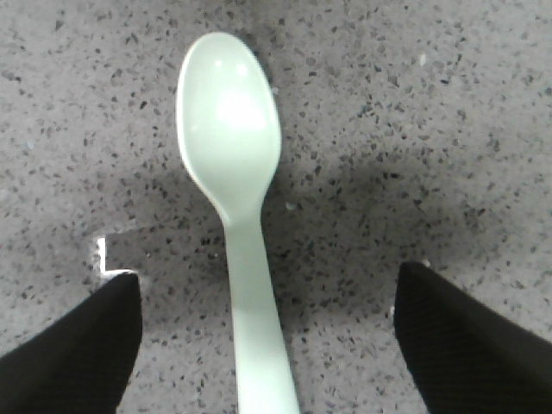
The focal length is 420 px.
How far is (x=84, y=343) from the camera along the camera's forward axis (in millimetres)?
80

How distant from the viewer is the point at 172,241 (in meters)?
0.149

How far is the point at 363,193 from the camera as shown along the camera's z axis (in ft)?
0.494

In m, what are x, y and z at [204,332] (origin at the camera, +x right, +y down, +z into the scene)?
(-0.022, 0.051, 0.152)

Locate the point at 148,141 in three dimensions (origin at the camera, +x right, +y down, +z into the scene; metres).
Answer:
(-0.040, -0.016, 0.145)

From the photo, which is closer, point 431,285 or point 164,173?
point 431,285

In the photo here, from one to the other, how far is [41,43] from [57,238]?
65 millimetres

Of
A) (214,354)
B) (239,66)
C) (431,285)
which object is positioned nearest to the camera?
(431,285)

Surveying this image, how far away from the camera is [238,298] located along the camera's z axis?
0.467 feet

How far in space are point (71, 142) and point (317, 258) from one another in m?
0.093

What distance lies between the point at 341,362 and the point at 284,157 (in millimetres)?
78

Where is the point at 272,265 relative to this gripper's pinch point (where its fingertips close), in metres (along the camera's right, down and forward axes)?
(0.002, -0.003, 0.030)

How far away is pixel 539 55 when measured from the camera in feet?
0.488

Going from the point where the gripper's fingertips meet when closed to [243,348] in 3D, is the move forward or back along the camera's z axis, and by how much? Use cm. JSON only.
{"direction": "forward", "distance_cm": 2.5}

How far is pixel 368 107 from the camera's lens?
14.8 cm

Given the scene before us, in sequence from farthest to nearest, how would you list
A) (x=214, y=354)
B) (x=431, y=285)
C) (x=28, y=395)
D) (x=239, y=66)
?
(x=214, y=354) > (x=239, y=66) > (x=431, y=285) > (x=28, y=395)

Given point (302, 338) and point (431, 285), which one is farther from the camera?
point (302, 338)

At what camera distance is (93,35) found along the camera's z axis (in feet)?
0.463

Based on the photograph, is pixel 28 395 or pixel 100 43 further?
pixel 100 43

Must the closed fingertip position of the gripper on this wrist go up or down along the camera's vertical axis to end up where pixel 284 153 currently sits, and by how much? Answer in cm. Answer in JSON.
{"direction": "up", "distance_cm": 4.2}

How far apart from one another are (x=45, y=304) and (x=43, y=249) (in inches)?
0.77

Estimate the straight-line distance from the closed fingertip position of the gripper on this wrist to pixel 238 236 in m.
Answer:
0.026

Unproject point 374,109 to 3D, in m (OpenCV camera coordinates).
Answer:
(0.037, -0.028, 0.148)

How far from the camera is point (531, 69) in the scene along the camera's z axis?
14.9 centimetres

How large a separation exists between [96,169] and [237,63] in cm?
6.0

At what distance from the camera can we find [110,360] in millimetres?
88

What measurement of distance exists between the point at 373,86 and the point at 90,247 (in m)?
0.112
